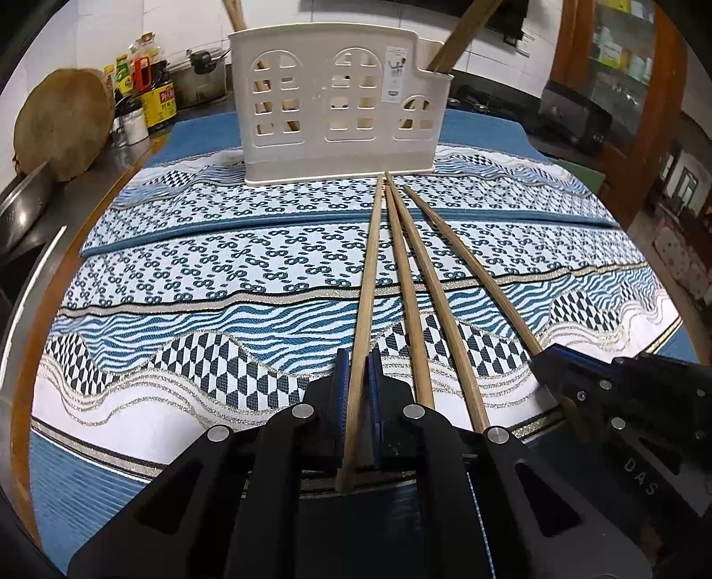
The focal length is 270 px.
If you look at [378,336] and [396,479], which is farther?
[378,336]

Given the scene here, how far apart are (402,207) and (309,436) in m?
0.176

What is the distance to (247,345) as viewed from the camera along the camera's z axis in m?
0.130

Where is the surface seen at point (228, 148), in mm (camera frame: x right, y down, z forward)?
(-166, -177, 287)

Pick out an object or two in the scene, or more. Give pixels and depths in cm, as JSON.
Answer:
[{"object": "cream utensil holder", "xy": [334, 106], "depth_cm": 18.5}]

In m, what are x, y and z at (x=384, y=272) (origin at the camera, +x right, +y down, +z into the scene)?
(0.016, -0.009, 0.169)

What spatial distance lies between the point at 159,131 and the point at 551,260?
790 mm

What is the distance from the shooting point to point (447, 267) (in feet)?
0.576

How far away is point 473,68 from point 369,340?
129.3 centimetres

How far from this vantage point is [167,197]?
0.699ft

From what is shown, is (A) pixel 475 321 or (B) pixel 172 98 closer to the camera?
(A) pixel 475 321

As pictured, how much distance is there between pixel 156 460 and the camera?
0.084 metres

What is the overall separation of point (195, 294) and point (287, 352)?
0.073 meters

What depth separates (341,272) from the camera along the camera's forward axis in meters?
0.165

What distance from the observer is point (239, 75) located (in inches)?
5.83

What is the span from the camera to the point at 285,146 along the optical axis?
20.5cm

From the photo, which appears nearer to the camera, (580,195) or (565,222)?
(565,222)

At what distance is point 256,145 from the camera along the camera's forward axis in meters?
0.199
